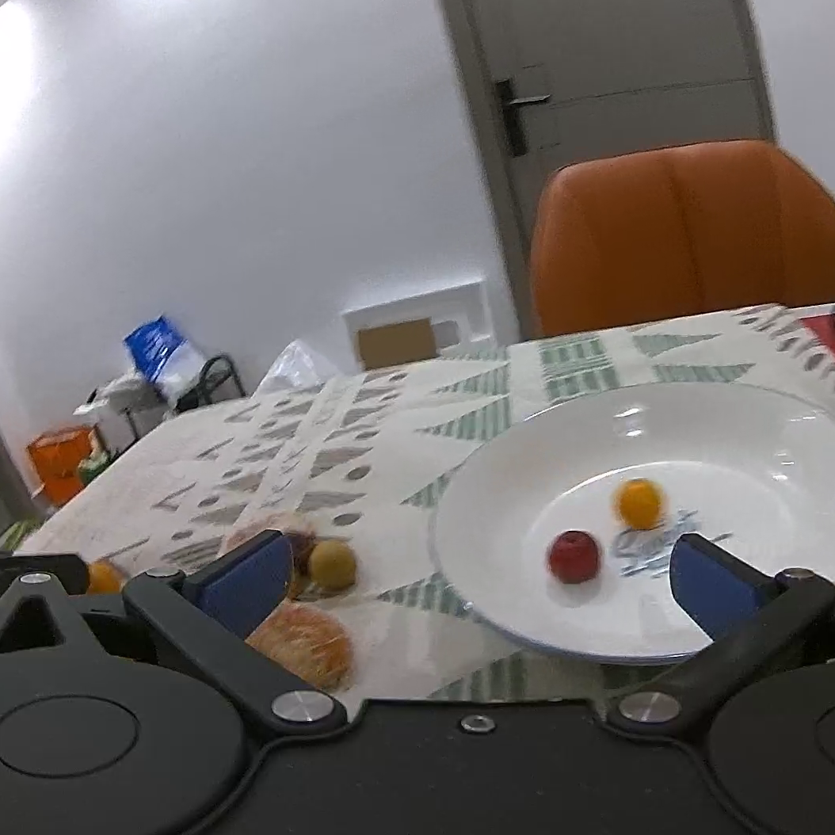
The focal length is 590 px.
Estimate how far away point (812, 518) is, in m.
0.235
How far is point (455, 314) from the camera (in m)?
1.820
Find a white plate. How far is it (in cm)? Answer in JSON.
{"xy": [762, 467], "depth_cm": 28.3}
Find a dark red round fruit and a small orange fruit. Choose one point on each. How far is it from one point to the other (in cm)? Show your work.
Dark red round fruit: pixel (573, 556), depth ≈ 25.3 cm
Small orange fruit: pixel (639, 502), depth ≈ 27.8 cm
Difference across the image ≈ 4.1 cm
Depth difference = 27.8 - 25.3 = 2.5 cm
Straight-line distance = √(difference across the image² + depth difference²) = √(4.1² + 2.5²) = 4.8 cm
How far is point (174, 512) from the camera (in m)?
0.413
